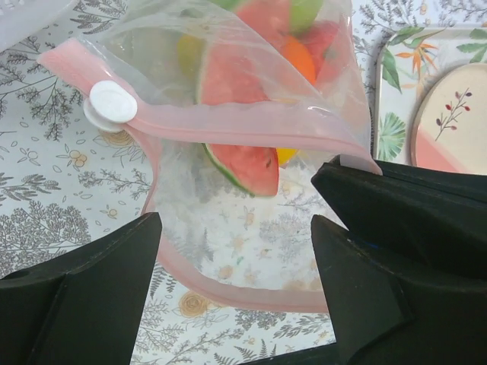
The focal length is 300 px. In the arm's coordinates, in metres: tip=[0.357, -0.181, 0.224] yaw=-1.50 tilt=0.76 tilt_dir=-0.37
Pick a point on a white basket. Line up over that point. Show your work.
White basket: at (23, 17)
Going straight down, the gripper lands at: (168, 166)
Offset right in the image ≈ -0.121 m
Offset up in the image ≈ 0.138 m
Image right, in the arm's axes = (cos(yaw), sin(yaw)) = (cos(-1.50), sin(-1.50)) = (0.071, -0.997)
Image up, in the arm's axes = (-sin(yaw), cos(yaw)) = (0.997, 0.071)
Move = offset right × image right + offset up × image up = -0.121 × (0.071, -0.997) + 0.138 × (0.997, 0.071) = (0.129, 0.130) m
Goal = tip + move = (0.357, -0.181) + (0.129, 0.130) = (0.486, -0.051) m
Length of the move = √(0.129² + 0.130²) = 0.183 m
Lined up before moving (within 0.02 m)? 0.183 ≥ 0.02, so no
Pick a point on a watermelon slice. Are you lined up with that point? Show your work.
Watermelon slice: at (253, 161)
Going straight down, the gripper lands at: (168, 166)
Offset right in the image ≈ 0.041 m
Offset up in the image ≈ 0.021 m
Image right, in the arm's axes = (cos(yaw), sin(yaw)) = (cos(-1.50), sin(-1.50)) = (0.071, -0.997)
Image up, in the arm's axes = (-sin(yaw), cos(yaw)) = (0.997, 0.071)
Move = offset right × image right + offset up × image up = 0.041 × (0.071, -0.997) + 0.021 × (0.997, 0.071) = (0.024, -0.039) m
Goal = tip + move = (0.357, -0.181) + (0.024, -0.039) = (0.381, -0.220) m
Length of the move = √(0.024² + (-0.039)²) = 0.046 m
Lined up (within 0.02 m)? 0.046 ≥ 0.02, so no
